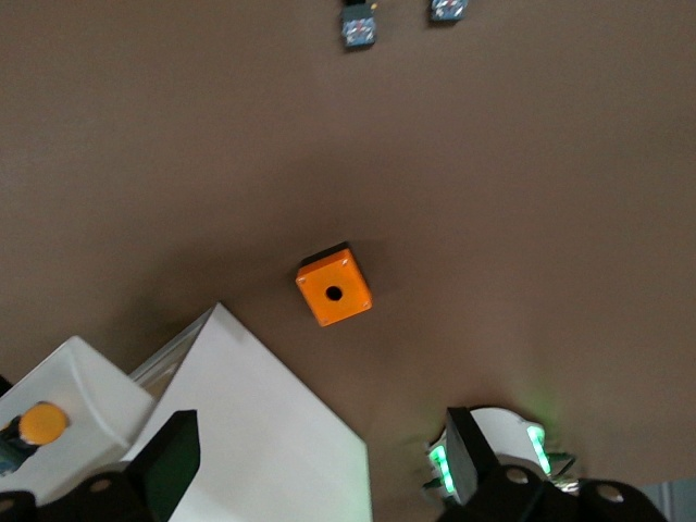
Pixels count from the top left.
point x=94, y=64 z-depth: 49.7 centimeters
point x=204, y=325 z-depth: 55.3 centimeters
point x=349, y=326 z-depth: 63.3 centimeters
point x=309, y=369 z-depth: 66.6 centimeters
point x=291, y=63 z-depth: 49.2 centimeters
